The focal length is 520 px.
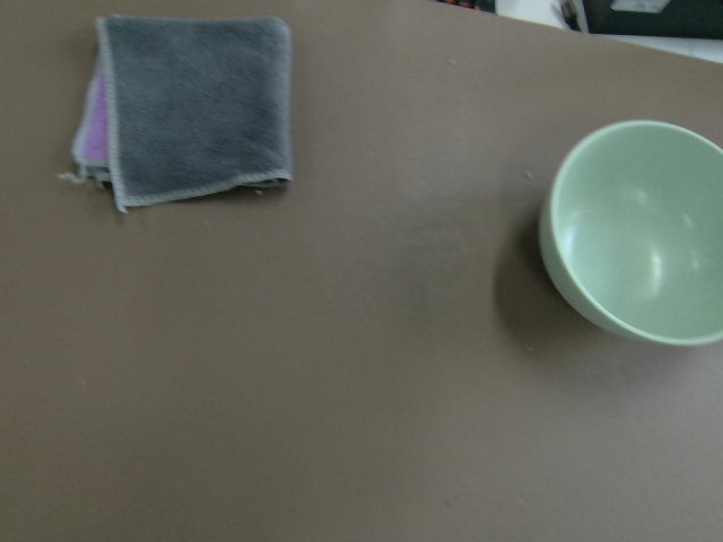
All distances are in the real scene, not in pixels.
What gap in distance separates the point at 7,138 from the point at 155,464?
0.220 m

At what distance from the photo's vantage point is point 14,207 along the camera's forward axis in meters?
0.310

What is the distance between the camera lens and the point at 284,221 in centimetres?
32.7

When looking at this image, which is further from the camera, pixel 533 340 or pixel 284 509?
pixel 533 340

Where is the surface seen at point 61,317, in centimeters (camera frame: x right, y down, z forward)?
(-17.1, 2.7, 29.5)

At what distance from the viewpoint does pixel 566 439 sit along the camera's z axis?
1.008 ft

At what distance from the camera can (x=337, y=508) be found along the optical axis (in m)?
0.283

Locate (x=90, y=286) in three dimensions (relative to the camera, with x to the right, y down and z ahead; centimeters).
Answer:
(-15.7, 1.0, 30.2)

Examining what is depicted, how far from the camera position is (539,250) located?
0.341 meters

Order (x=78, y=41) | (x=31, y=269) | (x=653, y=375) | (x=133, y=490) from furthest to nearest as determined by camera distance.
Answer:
1. (x=78, y=41)
2. (x=653, y=375)
3. (x=31, y=269)
4. (x=133, y=490)

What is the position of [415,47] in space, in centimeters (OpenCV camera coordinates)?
(3.8, -15.9, 37.5)

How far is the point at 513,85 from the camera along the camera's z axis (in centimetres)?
37.6

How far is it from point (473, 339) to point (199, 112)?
0.733ft

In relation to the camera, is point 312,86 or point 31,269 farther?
point 312,86

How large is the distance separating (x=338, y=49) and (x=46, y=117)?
19.6 cm

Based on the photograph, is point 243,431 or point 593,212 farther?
point 593,212

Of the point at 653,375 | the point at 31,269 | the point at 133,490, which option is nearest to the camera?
the point at 133,490

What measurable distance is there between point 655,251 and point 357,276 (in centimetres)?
19.6

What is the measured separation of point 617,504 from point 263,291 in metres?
0.240

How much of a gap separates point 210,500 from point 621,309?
0.265 metres

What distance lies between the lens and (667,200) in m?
0.337

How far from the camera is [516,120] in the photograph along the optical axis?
1.205 ft

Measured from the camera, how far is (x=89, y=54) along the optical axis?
13.58 inches
